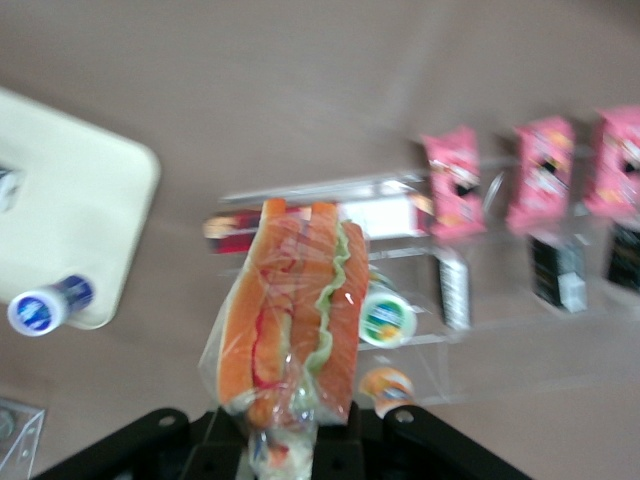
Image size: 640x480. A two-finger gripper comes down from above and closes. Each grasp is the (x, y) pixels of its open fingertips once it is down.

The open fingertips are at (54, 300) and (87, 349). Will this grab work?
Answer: No

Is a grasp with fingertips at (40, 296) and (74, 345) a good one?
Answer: No

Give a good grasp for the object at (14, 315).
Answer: [[34, 279], [68, 329]]

